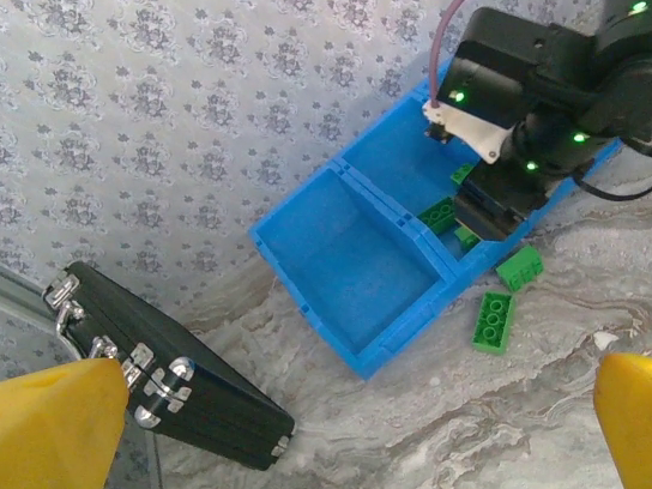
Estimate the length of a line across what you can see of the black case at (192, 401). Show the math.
Actual span ≈ 33.8 cm
Endpoints: (51, 284), (270, 466)
Span in pixels = √((270 - 51)² + (466 - 284)²) = 285 px
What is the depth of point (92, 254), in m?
0.674
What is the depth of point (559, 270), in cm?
53.4
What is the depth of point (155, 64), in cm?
56.9
